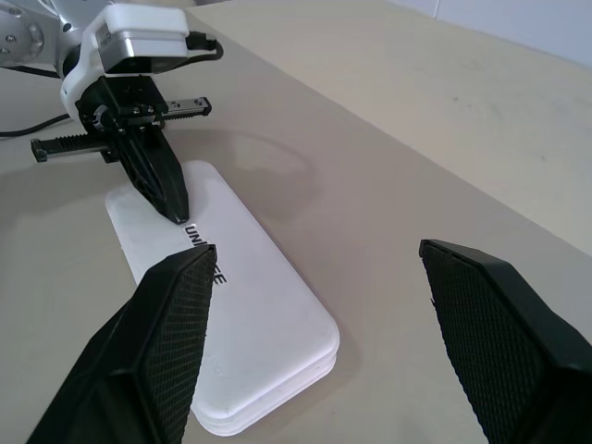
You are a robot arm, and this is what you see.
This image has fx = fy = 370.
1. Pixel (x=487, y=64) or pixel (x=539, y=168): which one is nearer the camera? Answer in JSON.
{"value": "pixel (x=539, y=168)"}
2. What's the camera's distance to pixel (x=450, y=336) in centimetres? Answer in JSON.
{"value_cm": 8.4}
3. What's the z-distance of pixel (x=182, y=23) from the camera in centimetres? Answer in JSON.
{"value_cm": 20.8}
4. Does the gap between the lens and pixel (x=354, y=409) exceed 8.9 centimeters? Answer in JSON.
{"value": true}
